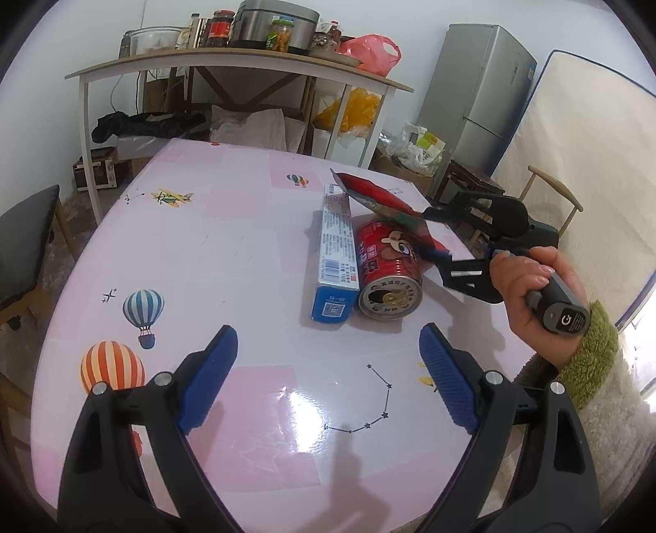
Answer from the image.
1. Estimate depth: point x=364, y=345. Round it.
8 inches
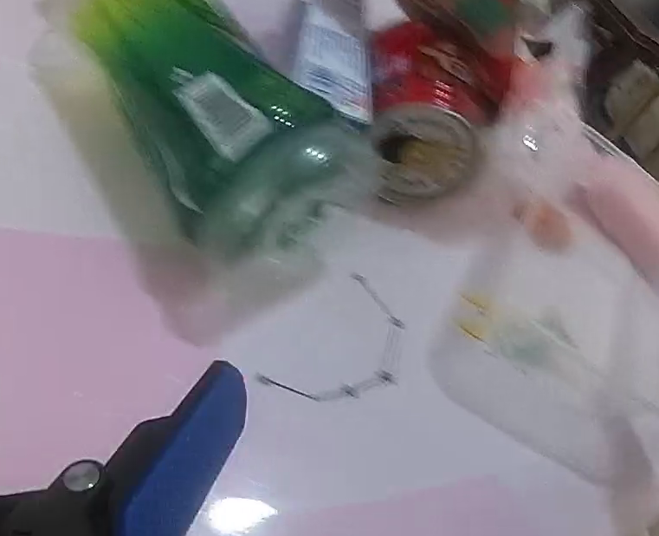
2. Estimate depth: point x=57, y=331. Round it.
6 inches
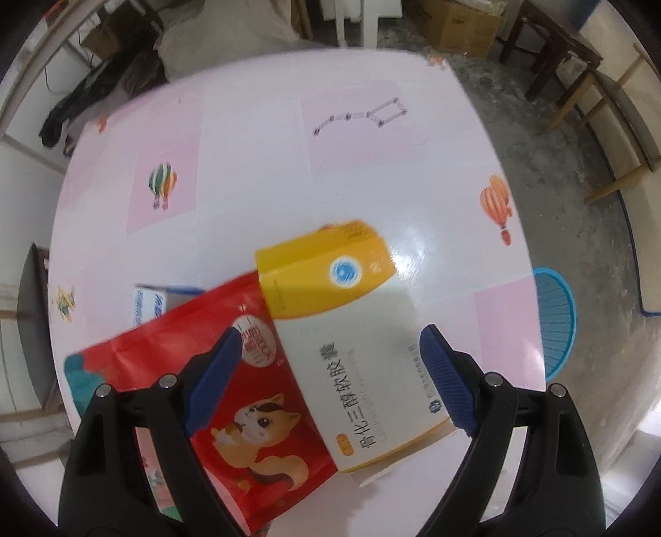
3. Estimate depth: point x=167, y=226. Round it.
7 inches
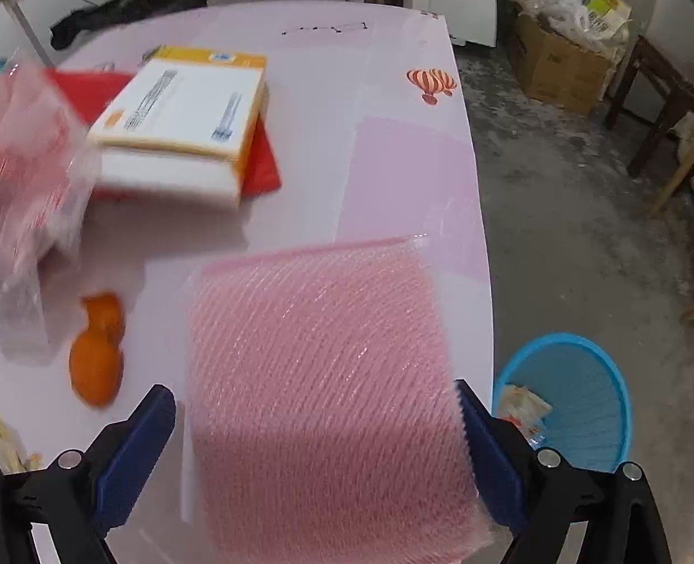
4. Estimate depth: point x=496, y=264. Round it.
27 inches
